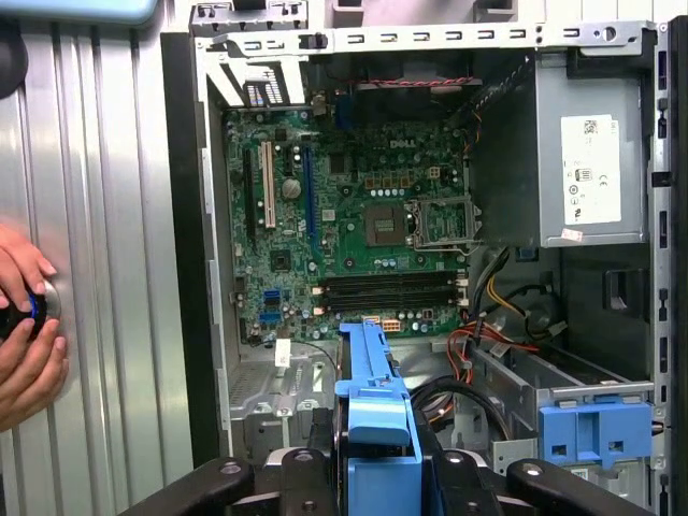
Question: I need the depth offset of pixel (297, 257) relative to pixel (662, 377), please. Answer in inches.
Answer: 5.3 inches

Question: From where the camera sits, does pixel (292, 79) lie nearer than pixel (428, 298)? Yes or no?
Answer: yes

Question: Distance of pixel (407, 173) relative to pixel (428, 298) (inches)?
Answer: 5.2 inches

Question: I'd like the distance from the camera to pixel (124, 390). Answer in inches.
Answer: 18.3 inches

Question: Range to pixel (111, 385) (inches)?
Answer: 18.2 inches

